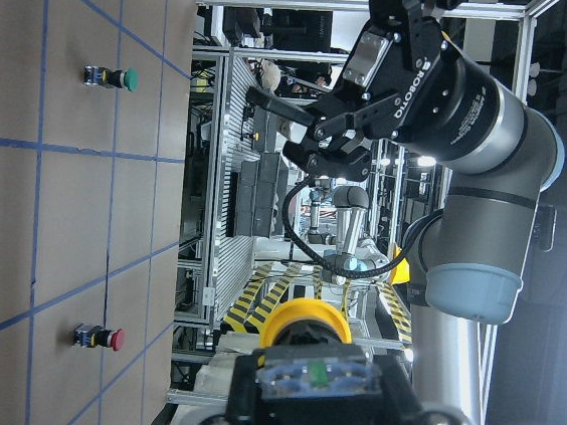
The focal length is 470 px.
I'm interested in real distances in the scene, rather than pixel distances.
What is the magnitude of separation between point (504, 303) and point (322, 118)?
23.0 centimetres

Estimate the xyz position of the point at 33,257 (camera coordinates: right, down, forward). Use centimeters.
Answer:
(-36.0, 6.5, 66.8)

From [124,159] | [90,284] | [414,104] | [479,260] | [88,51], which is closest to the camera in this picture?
[414,104]

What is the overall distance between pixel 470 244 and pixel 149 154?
0.850m

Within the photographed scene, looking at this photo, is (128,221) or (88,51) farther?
(128,221)

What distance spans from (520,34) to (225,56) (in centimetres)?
104.8

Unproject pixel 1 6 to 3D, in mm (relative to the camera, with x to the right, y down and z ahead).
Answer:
(-339, -248, 555)

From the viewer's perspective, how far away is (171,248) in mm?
1315

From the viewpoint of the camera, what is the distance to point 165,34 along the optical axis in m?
1.117

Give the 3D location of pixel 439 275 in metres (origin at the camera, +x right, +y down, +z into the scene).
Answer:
(0.140, 0.057, 0.419)

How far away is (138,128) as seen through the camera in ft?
3.303

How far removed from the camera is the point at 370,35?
0.287m

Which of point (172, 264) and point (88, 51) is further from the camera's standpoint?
point (172, 264)

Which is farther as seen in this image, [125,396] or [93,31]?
[125,396]

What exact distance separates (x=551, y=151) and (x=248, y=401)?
353 mm

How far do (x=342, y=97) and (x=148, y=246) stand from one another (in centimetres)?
92.4

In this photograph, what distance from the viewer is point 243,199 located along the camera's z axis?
2123 mm

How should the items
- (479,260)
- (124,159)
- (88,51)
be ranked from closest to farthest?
1. (479,260)
2. (88,51)
3. (124,159)

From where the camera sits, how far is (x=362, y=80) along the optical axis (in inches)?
11.34

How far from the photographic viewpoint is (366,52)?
0.944 feet

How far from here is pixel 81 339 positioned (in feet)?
2.640

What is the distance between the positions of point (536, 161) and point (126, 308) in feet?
2.948

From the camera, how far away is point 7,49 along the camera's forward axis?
1.882ft
